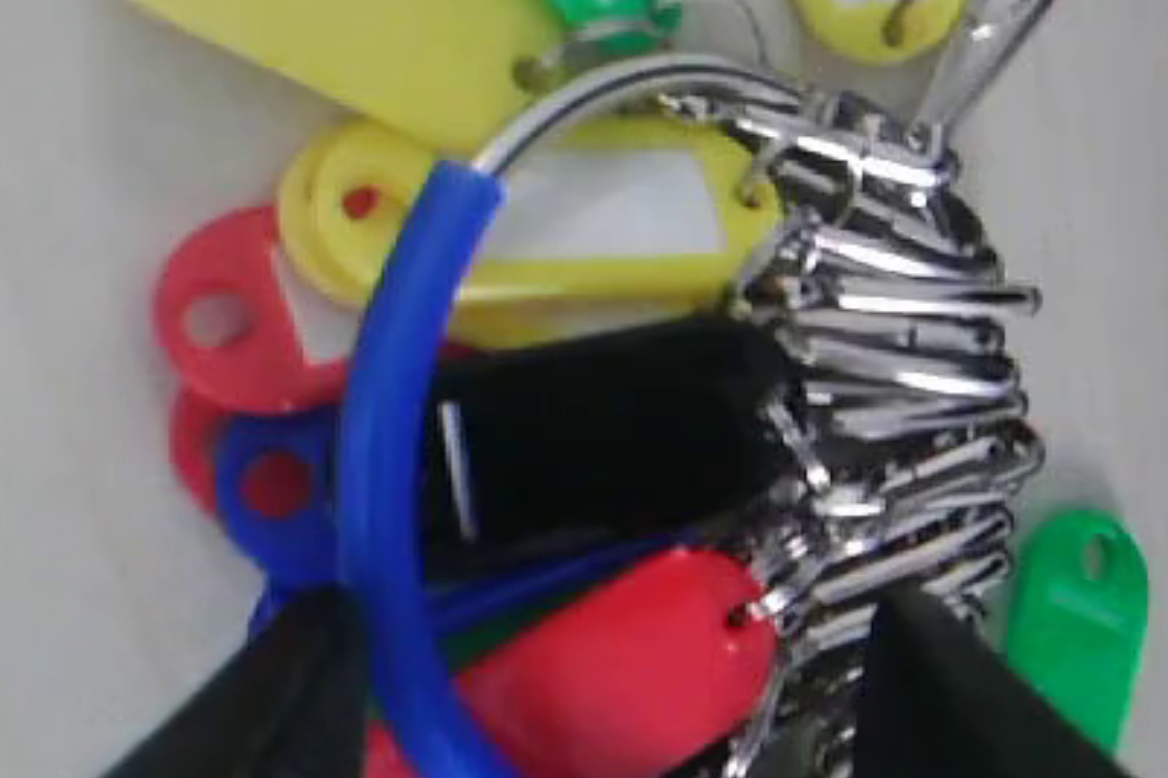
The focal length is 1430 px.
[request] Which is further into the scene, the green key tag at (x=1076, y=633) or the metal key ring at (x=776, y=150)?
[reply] The green key tag
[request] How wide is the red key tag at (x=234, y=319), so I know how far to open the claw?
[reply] 2.0 cm
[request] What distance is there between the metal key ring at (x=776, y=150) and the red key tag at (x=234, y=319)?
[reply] 5.9 cm
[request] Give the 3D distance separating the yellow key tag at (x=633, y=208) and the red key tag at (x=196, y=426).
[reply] 4.8 cm
